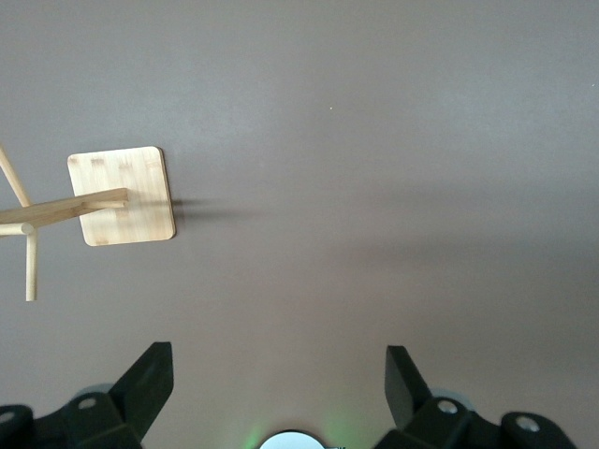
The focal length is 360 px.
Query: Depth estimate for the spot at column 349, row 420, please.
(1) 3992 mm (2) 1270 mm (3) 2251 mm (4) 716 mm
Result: 4
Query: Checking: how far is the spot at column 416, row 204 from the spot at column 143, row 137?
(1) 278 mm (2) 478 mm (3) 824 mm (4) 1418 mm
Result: 2
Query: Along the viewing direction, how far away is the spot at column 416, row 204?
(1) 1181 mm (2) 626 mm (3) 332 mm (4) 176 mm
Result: 2
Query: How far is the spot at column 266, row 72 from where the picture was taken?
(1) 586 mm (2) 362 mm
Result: 1
